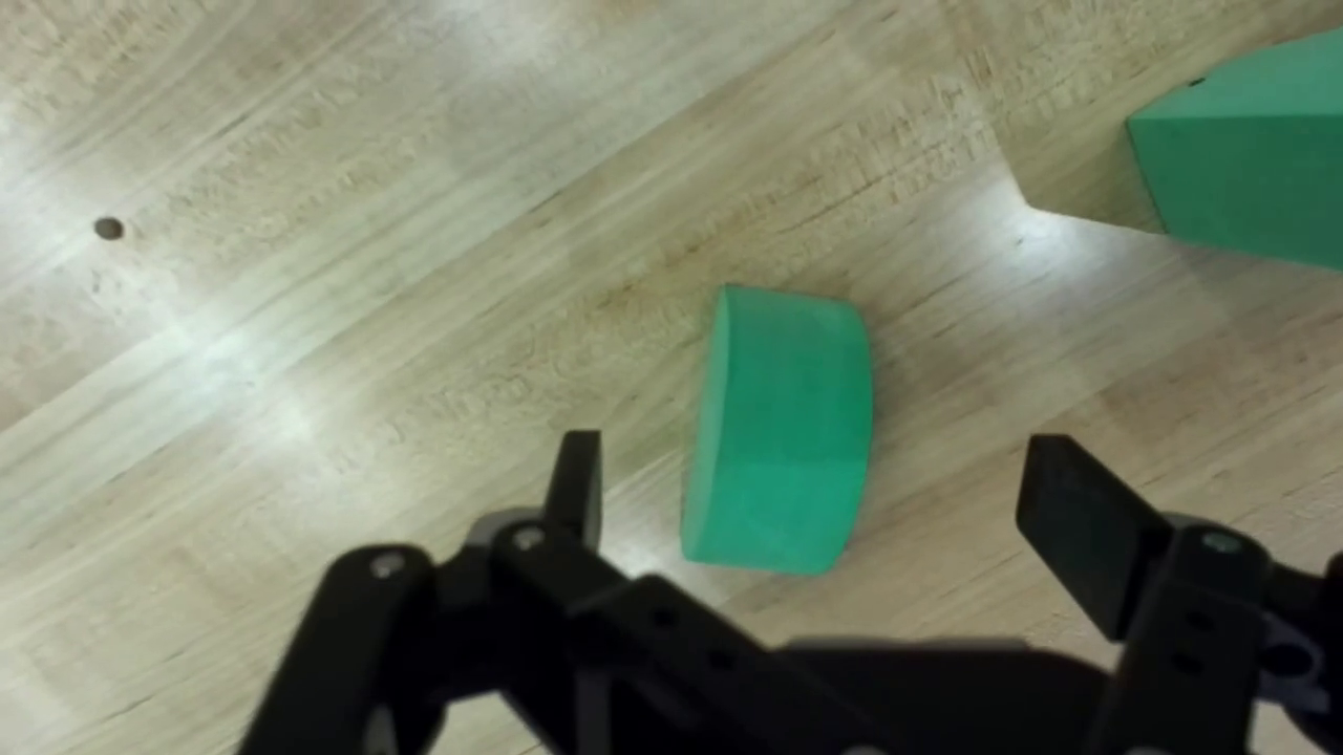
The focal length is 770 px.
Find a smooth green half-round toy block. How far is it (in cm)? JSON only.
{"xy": [789, 435], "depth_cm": 18.4}
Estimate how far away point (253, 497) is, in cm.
25.0
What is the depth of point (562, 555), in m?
0.110
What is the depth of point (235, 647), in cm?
26.8
